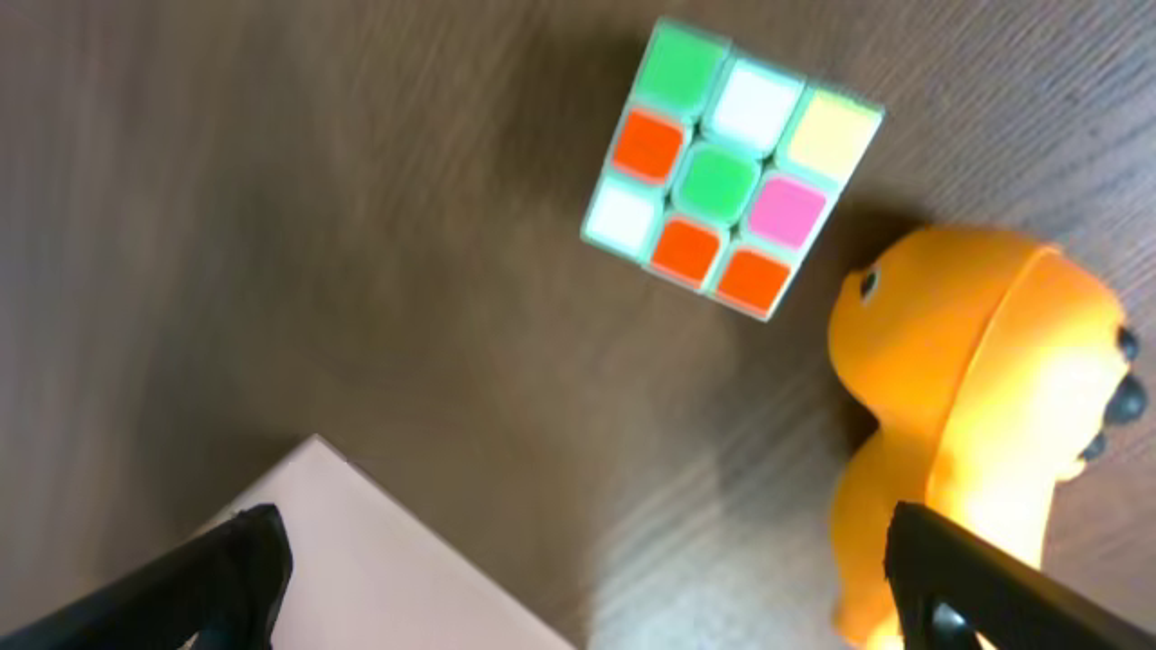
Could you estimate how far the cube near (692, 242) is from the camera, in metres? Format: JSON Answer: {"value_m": 0.151}
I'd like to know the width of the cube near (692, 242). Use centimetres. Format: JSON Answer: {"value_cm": 1.7}
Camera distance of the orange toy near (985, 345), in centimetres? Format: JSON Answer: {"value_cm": 13.9}
